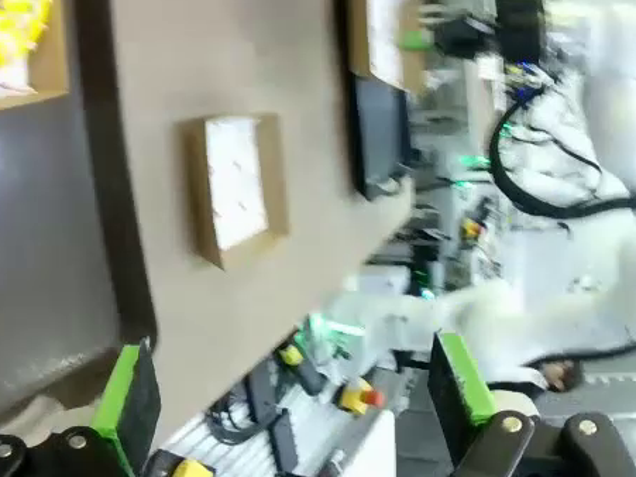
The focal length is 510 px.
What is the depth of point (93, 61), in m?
0.349
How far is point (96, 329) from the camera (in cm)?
36.2
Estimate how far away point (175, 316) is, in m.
0.445
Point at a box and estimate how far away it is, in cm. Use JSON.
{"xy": [258, 178], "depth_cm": 57.5}
